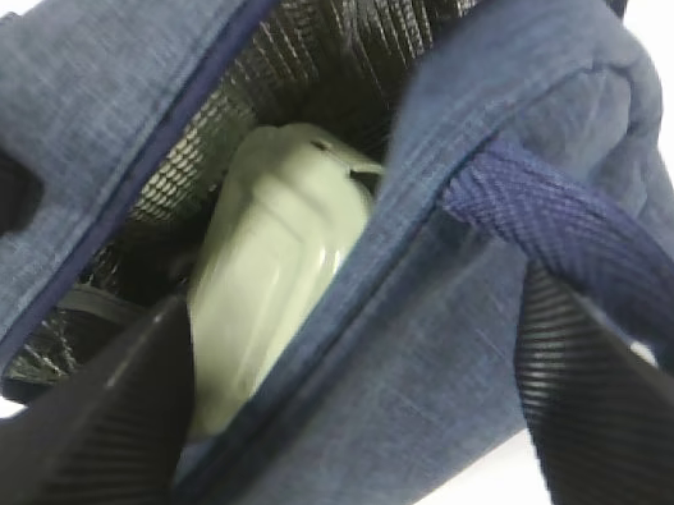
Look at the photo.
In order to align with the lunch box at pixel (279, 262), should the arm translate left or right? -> Left.
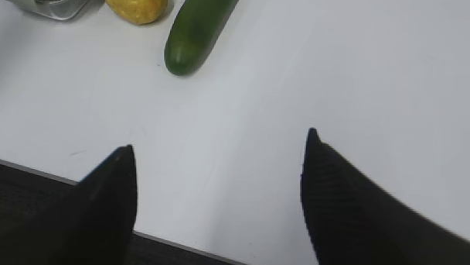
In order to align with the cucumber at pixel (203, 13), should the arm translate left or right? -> Left.
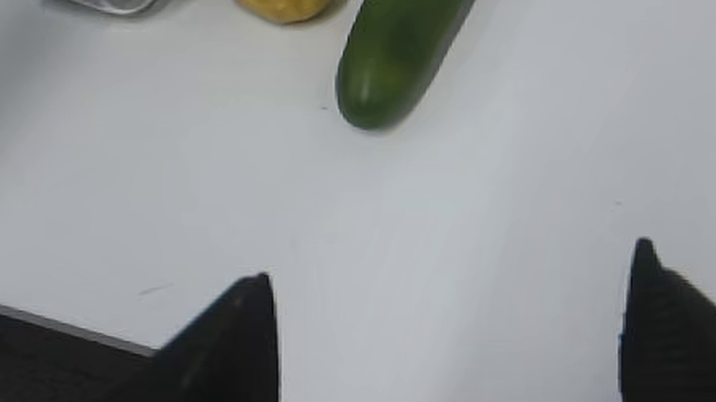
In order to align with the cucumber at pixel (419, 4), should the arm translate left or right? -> Left.
